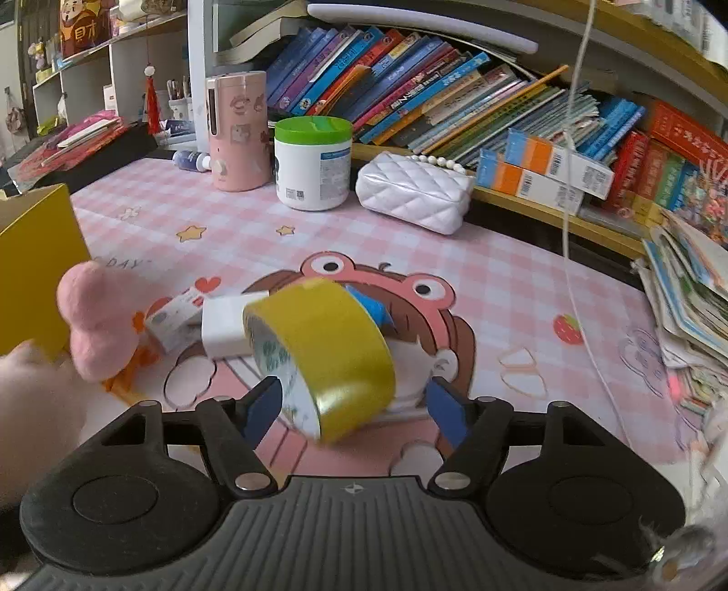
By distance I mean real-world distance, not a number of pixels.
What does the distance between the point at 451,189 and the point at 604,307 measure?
222 mm

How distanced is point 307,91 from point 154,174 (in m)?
0.310

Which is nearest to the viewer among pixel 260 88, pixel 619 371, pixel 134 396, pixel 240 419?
pixel 240 419

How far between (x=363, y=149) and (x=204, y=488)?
502 millimetres

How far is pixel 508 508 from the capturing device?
0.046 meters

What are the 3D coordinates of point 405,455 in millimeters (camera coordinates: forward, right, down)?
(191, 33, 94)

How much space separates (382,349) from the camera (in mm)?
159

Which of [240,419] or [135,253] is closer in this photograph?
[240,419]

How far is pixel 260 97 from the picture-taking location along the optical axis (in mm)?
376

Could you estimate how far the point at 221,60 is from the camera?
43.5 cm

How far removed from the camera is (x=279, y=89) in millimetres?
493

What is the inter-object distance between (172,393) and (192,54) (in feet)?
1.747

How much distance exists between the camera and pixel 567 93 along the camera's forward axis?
1.066 ft

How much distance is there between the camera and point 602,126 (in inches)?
12.84

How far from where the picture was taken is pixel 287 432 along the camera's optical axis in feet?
0.651

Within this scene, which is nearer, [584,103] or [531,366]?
[531,366]

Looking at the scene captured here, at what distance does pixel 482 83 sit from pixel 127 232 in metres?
0.517

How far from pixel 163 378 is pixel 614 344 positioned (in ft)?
1.331

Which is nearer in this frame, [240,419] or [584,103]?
[240,419]

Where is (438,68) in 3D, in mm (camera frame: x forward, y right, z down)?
(379, 120, -323)

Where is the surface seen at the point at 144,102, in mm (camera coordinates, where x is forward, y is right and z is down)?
(664, -554, -532)

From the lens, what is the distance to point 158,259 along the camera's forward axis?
0.322m

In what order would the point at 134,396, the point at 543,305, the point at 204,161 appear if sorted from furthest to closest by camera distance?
the point at 204,161 → the point at 543,305 → the point at 134,396
